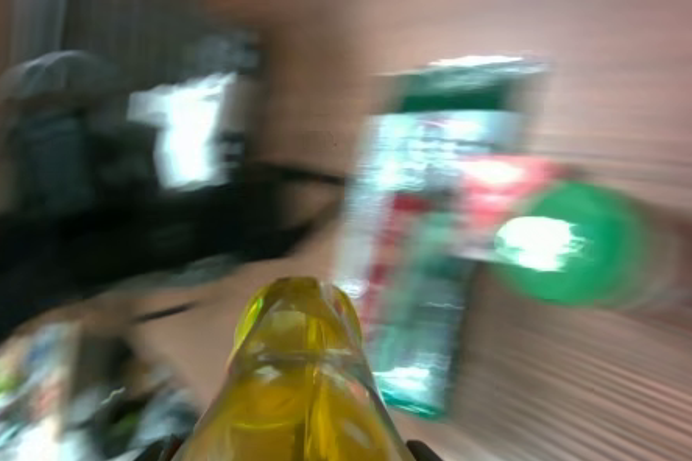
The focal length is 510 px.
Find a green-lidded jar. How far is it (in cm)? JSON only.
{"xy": [586, 248], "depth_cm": 24.3}
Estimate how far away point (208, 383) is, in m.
0.745
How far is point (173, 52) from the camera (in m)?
0.602
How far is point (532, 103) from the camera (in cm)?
36.7
